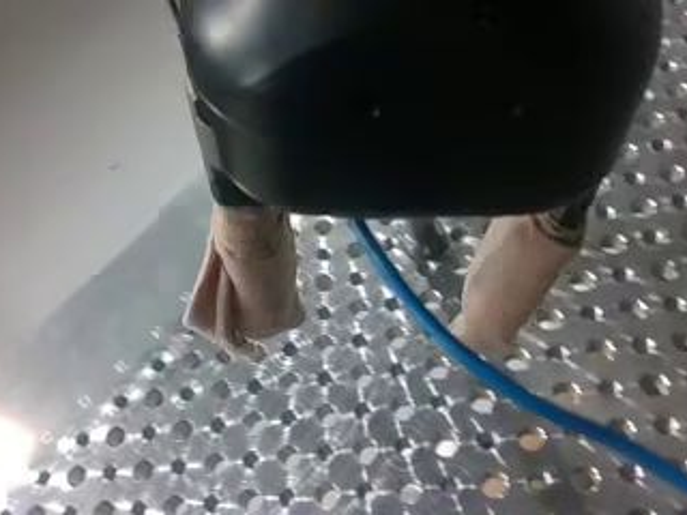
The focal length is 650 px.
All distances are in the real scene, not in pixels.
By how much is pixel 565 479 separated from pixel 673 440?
0.036 m

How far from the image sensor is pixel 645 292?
234 millimetres

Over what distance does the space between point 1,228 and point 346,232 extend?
1.261 meters

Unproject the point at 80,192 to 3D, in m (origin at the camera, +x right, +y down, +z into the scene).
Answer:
(-0.531, -0.132, 1.330)

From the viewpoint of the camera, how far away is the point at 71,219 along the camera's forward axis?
129.7cm

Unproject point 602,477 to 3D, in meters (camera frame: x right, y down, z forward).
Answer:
(0.082, 0.070, 0.205)

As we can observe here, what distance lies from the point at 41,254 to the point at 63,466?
3.695 ft

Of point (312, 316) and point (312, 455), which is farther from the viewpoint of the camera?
point (312, 316)

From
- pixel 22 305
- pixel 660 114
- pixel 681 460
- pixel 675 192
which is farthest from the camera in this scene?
pixel 22 305

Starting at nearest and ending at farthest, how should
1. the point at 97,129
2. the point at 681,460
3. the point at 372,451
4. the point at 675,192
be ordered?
1. the point at 681,460
2. the point at 372,451
3. the point at 675,192
4. the point at 97,129

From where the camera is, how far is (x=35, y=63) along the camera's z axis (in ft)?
5.273

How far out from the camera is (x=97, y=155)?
137.5cm

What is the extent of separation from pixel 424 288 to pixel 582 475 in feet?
0.290

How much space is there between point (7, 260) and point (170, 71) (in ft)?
1.735

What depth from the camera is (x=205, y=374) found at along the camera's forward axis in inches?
10.22

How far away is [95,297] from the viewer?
0.294 meters

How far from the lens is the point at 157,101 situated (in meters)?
1.417

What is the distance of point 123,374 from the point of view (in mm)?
268

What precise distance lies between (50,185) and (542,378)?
1.334 m

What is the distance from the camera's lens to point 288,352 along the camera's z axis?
25.6 centimetres

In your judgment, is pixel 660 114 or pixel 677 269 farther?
pixel 660 114

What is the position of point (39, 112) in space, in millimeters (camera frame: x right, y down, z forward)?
(-688, -328, 1498)

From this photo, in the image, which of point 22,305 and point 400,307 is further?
point 22,305
